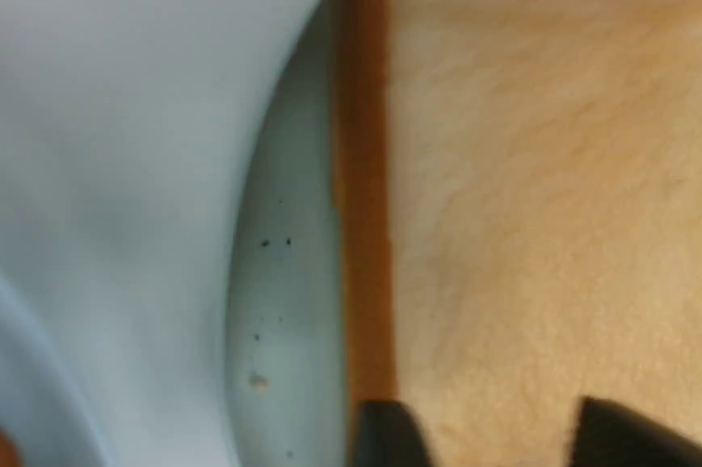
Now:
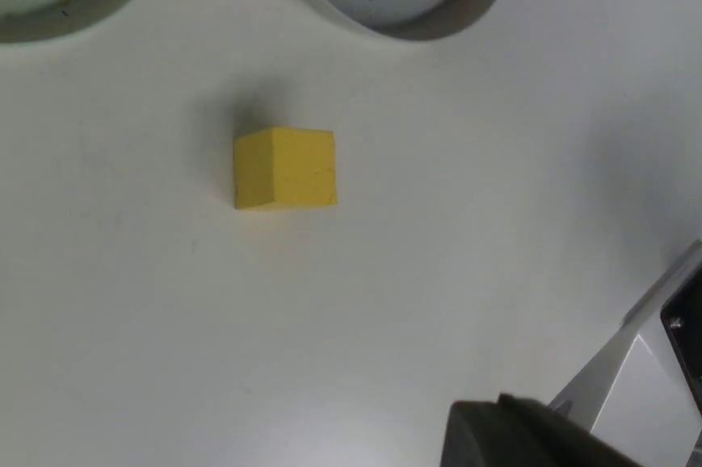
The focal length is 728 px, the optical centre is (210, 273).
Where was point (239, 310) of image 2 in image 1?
out of view
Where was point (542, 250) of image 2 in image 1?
out of view
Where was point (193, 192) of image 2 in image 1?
out of view
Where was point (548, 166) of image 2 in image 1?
out of view
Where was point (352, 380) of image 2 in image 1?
out of view
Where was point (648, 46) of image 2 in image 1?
out of view
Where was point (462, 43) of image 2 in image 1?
out of view
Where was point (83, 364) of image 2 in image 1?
out of view
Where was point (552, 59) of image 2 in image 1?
out of view
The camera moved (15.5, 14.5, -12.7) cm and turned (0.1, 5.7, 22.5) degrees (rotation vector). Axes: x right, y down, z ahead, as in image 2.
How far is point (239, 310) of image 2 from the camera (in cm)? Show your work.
Match in image 1: out of view, so can't triangulate
Depth by eye ≈ 35.2 cm
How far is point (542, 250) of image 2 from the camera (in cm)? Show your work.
Match in image 1: out of view, so can't triangulate
Depth by eye ≈ 45.9 cm
